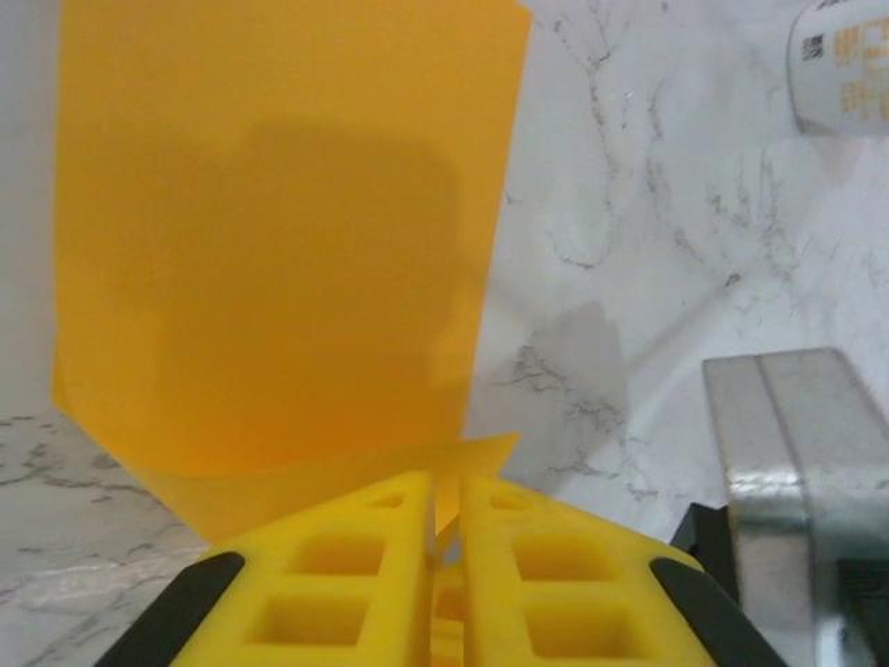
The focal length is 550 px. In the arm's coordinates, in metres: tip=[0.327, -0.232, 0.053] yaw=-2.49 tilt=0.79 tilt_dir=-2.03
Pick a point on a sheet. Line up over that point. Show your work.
Sheet: pixel (278, 236)
Spot straight below the gripper: (328, 431)
Error right in the image ≈ -0.010 m
Error up in the image ≈ 0.044 m
Image right, in the arm's axes = (cos(yaw), sin(yaw)) = (cos(-2.49), sin(-2.49)) = (-0.795, -0.606)
Image up, in the arm's axes = (-sin(yaw), cos(yaw)) = (0.606, -0.795)
Move = error right · image right + error up · image up = -0.010 · (-0.795, -0.606) + 0.044 · (0.606, -0.795) = (0.035, -0.029) m
Target = tip + move = (0.327, -0.232) + (0.035, -0.029) = (0.362, -0.261) m
Distance to move = √(0.035² + (-0.029)²) = 0.045 m
Lined up before the move (within 0.02 m)? 0.045 ≥ 0.02, so no
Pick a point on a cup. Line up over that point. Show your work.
Cup: pixel (841, 63)
Spot straight below the gripper: (328, 431)
Error right in the image ≈ 0.244 m
Error up in the image ≈ 0.118 m
Image right, in the arm's axes = (cos(yaw), sin(yaw)) = (cos(-2.49), sin(-2.49)) = (-0.795, -0.606)
Image up, in the arm's axes = (-sin(yaw), cos(yaw)) = (0.606, -0.795)
Move = error right · image right + error up · image up = 0.244 · (-0.795, -0.606) + 0.118 · (0.606, -0.795) = (-0.122, -0.242) m
Target = tip + move = (0.327, -0.232) + (-0.122, -0.242) = (0.205, -0.474) m
Distance to move = √((-0.122)² + (-0.242)²) = 0.271 m
Lined up before the move (within 0.02 m)? 0.271 ≥ 0.02, so no
